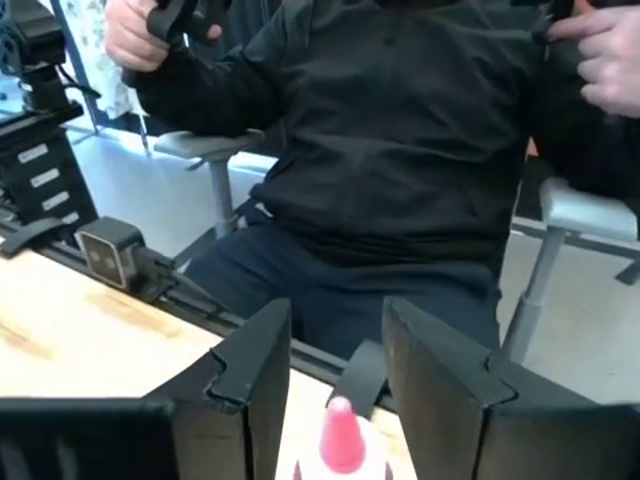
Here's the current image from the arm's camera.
Operator: The spot at pixel <495, 155> is less than 0.3 m from camera, true? (yes/no)
Robot: No.
Operator: Judging from the image, how far is the spot at pixel <406, 35> from the spot at pixel <492, 270> (m)? Answer in a sentence.
Robot: My estimate is 0.355 m.
Operator: Can you see whether the spot at pixel <406, 35> or the spot at pixel <96, 39> is farther from the camera? Answer in a sentence.
Robot: The spot at pixel <96, 39> is more distant.
